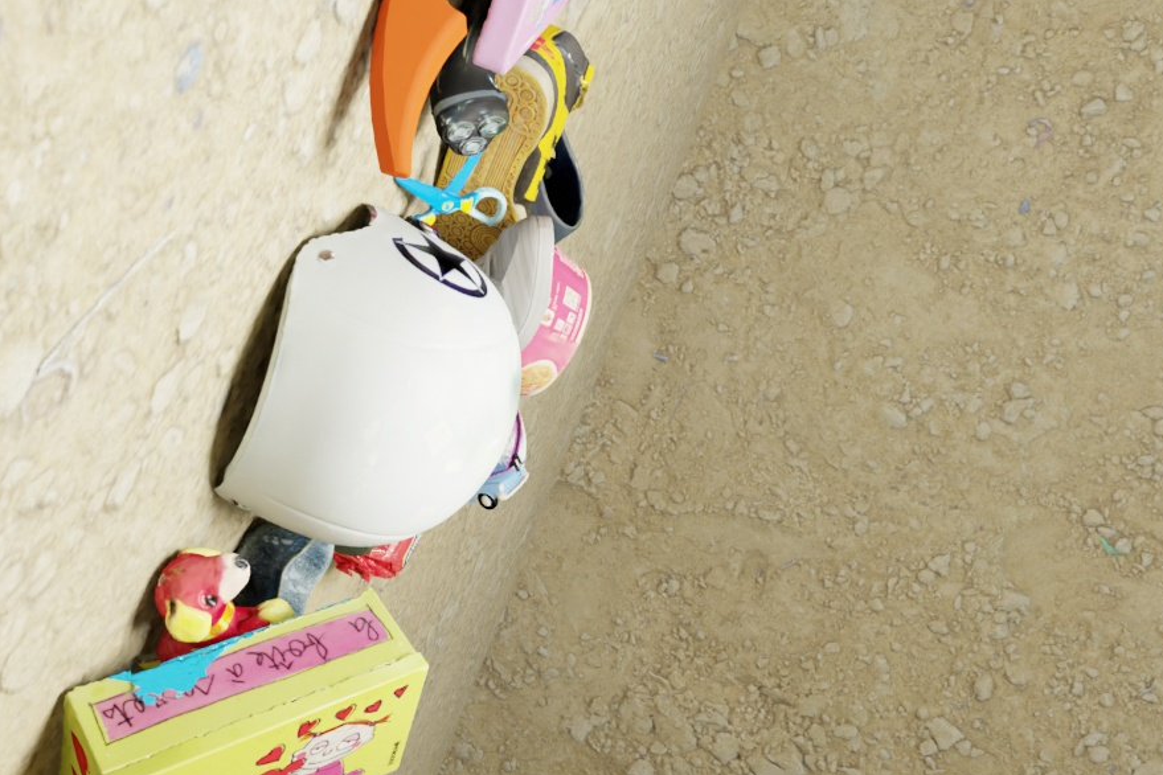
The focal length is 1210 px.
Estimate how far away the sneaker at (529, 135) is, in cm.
102.9
